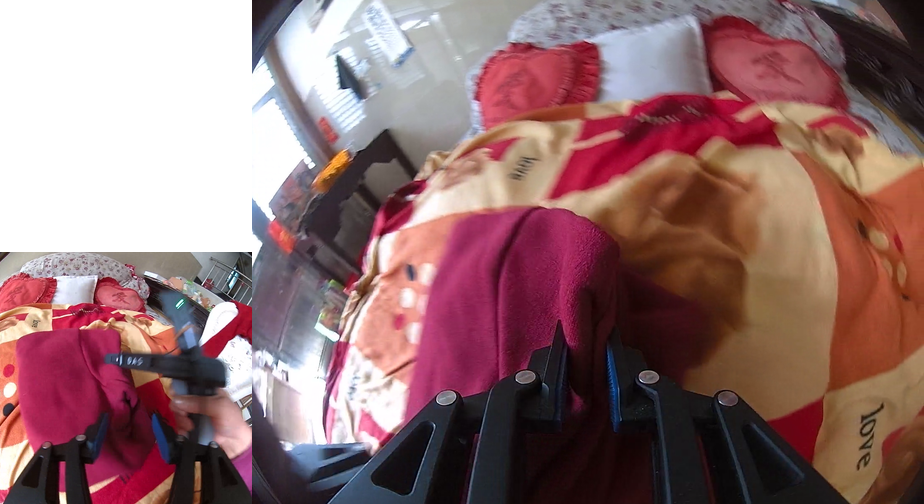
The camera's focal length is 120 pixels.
<question>How far is the white pillow located at (74, 289) to point (36, 433)? (in cm) No need to be exact. Reply in plain English.</question>
<answer>Around 73 cm.</answer>
<question>Need the closer of point (223, 370) and the white pillow located at (74, 289) to the camera. Reply in plain English.</question>
<answer>That's point (223, 370).</answer>
<question>Depth check: which is nearer the camera, point (197, 371) or point (143, 319)? Reply in plain English.</question>
<answer>It's point (197, 371).</answer>
<question>Estimate the distance that separates point (143, 319) and point (152, 335). (in cm) No need to be exact. Reply in plain English.</question>
<answer>Approximately 11 cm.</answer>
